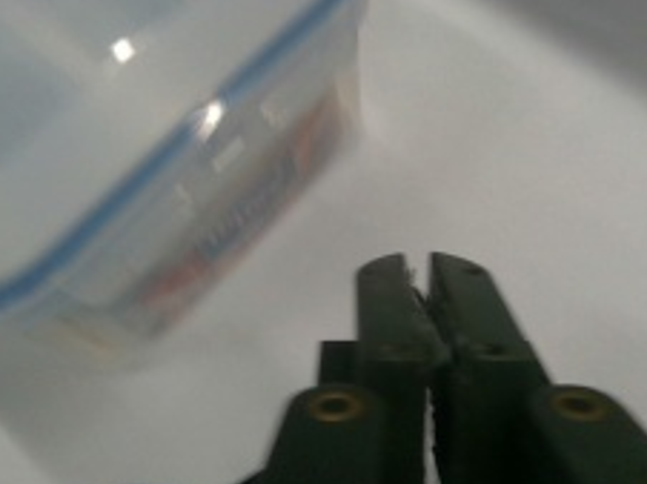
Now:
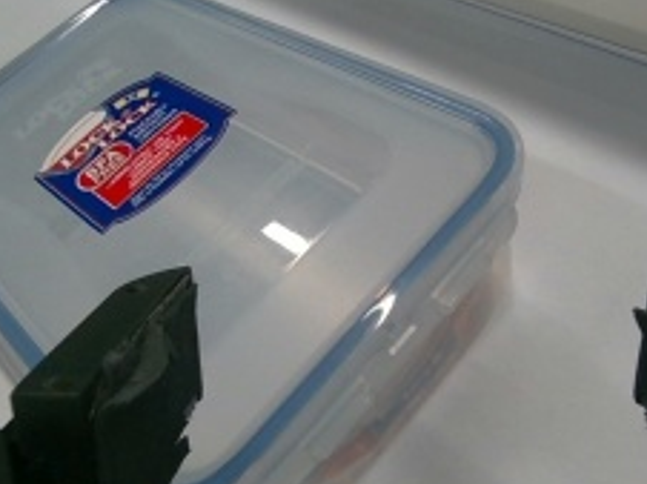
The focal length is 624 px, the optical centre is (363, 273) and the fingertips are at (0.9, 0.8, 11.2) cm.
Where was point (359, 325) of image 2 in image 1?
[181, 135]
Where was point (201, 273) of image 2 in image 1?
[7, 72]
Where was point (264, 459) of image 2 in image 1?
[72, 266]
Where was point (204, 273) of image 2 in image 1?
[10, 72]
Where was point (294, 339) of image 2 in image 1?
[110, 145]
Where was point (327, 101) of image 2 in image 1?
out of view
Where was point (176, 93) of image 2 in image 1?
out of view
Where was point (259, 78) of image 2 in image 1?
out of view
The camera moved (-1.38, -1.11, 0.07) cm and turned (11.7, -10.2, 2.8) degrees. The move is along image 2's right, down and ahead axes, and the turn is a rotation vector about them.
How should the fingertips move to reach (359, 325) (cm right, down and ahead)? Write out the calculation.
Same point in image 1: (181, 135)
Lens distortion: small
With the camera's turn undone = (181, 135) rotated by (-11.7, 10.2, -2.8) degrees = (297, 273)
Disparity in x = 297 - 359 = -62 px
Pixels from centre = 297 - 363 = -66 px
Depth = (focal length * move right - pixels from centre * move ahead) / disparity = (624 * (-1.38) - (-66) * 0.07) / (-62) = (-861.12 - (-4.62)) / (-62) = -856.5 / (-62) = 13.8 cm
Right of the camera = (x - centre x) * depth / focal length = (359 - 363) * 13.8 / 624 = -0.1 cm
Down from the camera = (y - centre y) * depth / focal length = (325 - 273) * 13.8 / 624 = 1.2 cm
From the fingertips = (right, down, depth) - fingertips = (-0.1, 1.2, 13.8) - (0.9, 0.8, 11.2) = (-1.0, 0.4, 2.6) cm
Between the fingers? no
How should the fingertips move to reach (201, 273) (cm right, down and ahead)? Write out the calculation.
Same point in image 1: (7, 72)
Lens distortion: small
With the camera's turn undone = (7, 72) rotated by (-11.7, 10.2, -2.8) degrees = (147, 229)
Disparity in x = 147 - 201 = -54 px
Pixels from centre = 147 - 363 = -216 px
Depth = (focal length * move right - pixels from centre * move ahead) / disparity = (624 * (-1.38) - (-216) * 0.07) / (-54) = (-861.12 - (-15.12)) / (-54) = -846 / (-54) = 15.7 cm
Right of the camera = (x - centre x) * depth / focal length = (201 - 363) * 15.7 / 624 = -4.1 cm
Down from the camera = (y - centre y) * depth / focal length = (273 - 273) * 15.7 / 624 = 0.0 cm
From the fingertips = (right, down, depth) - fingertips = (-4.1, 0.0, 15.7) - (0.9, 0.8, 11.2) = (-5.0, -0.8, 4.5) cm
Between the fingers? no
